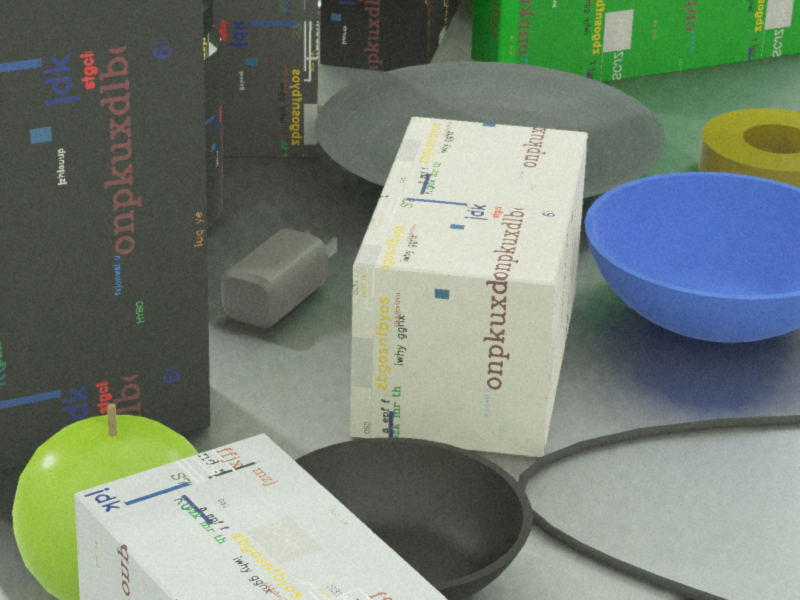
1. How far does the camera sit from the box seen at (468, 286)?
(A) 15.0 inches
(B) 7.8 inches
(C) 28.7 inches
C
2. Looking at this photo, what's the depth of the charger seen at (276, 277)?
(A) 15.9 inches
(B) 135.7 inches
(C) 32.5 inches
(D) 66.4 inches
C
3. Depth-wise, how much farther is the bowl seen at (703, 253) than the surface at (69, 287)?
(A) 6.4 inches
(B) 21.0 inches
(C) 11.6 inches
A
